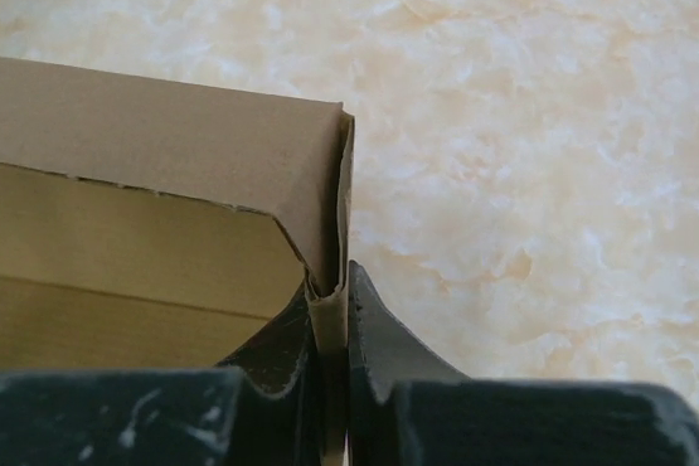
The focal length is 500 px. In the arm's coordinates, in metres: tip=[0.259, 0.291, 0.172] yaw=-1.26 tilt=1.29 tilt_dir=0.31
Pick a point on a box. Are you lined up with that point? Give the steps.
Box: at (134, 275)
Where the gripper would land, going straight down: (337, 350)
Error right in the picture ≈ -0.071 m
Error up in the picture ≈ 0.007 m
Picture right, in the arm's axes = (cos(yaw), sin(yaw)) = (cos(-1.26), sin(-1.26)) = (0.306, -0.952)
Picture up, in the arm's axes = (-sin(yaw), cos(yaw)) = (0.952, 0.306)
Move = error right * picture right + error up * picture up = -0.071 * (0.306, -0.952) + 0.007 * (0.952, 0.306) = (-0.015, 0.070) m
New position = tip + move = (0.259, 0.291) + (-0.015, 0.070) = (0.244, 0.361) m
Distance to move = sqrt((-0.015)^2 + 0.070^2) = 0.072 m
Lined up (within 0.02 m)? 0.072 >= 0.02, so no
